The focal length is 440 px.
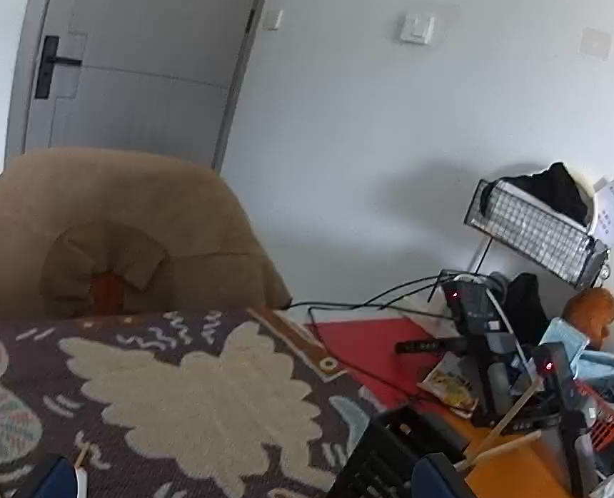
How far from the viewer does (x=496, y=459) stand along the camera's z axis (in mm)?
476

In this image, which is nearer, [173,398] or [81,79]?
[173,398]

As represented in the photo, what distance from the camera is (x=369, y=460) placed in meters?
0.275

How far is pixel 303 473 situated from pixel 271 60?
59.32 inches

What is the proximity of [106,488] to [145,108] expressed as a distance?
1516 millimetres

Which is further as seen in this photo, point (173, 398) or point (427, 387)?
point (427, 387)

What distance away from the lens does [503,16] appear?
84.9 cm

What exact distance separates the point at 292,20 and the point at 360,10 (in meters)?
0.342

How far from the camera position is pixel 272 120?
5.060 ft

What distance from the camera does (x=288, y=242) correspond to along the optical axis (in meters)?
1.452

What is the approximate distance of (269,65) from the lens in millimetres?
1564

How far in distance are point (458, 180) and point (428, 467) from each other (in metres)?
0.955

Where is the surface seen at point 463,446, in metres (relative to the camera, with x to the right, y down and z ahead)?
(0.115, 0.132, 0.273)

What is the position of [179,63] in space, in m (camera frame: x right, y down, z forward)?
(-0.453, -0.728, 1.535)

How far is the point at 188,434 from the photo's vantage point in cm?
36.0

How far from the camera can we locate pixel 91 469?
285 millimetres

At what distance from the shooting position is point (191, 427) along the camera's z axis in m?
0.370

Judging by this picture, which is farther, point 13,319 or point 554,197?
point 554,197

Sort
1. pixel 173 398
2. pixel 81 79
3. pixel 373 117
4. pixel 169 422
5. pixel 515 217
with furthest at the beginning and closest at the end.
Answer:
pixel 81 79 > pixel 373 117 > pixel 515 217 > pixel 173 398 > pixel 169 422

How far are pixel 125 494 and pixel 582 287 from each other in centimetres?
72.5

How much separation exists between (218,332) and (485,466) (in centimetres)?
37.5

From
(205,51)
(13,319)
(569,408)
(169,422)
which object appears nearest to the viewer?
(169,422)

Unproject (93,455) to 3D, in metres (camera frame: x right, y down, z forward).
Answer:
(-0.173, 0.165, 0.299)
